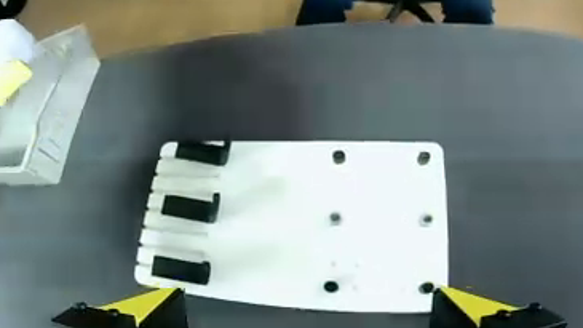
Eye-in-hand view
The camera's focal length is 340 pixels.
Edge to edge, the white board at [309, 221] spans 15.5 centimeters.
